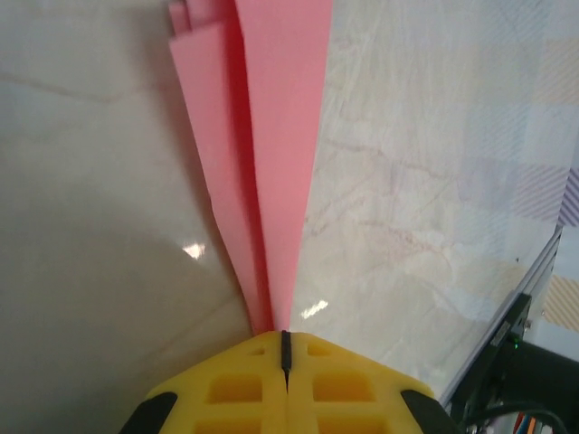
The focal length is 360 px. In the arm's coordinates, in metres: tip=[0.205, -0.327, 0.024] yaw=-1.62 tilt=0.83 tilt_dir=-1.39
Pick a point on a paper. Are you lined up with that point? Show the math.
Paper: pixel (256, 137)
Where the gripper would land if lowered straight down: (268, 341)
Error right in the image ≈ -0.008 m
Error up in the image ≈ 0.055 m
Image right, in the arm's axes = (cos(yaw), sin(yaw)) = (cos(-1.62), sin(-1.62)) = (-0.049, -0.999)
Image up, in the arm's axes = (-sin(yaw), cos(yaw)) = (0.999, -0.049)
Move = error right × image right + error up × image up = -0.008 × (-0.049, -0.999) + 0.055 × (0.999, -0.049) = (0.055, 0.005) m
New position = tip + move = (0.205, -0.327) + (0.055, 0.005) = (0.260, -0.322) m
Length of the move = √(0.055² + 0.005²) = 0.055 m
Lined up (within 0.02 m)? 0.055 ≥ 0.02, so no
